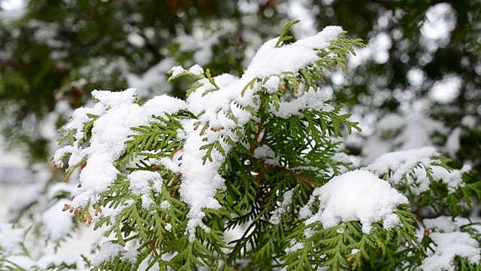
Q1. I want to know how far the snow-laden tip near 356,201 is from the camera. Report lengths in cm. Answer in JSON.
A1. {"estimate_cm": 50.1}

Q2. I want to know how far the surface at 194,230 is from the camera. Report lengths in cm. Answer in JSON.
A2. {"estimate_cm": 49.2}

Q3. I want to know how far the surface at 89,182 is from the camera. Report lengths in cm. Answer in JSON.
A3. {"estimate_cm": 49.1}

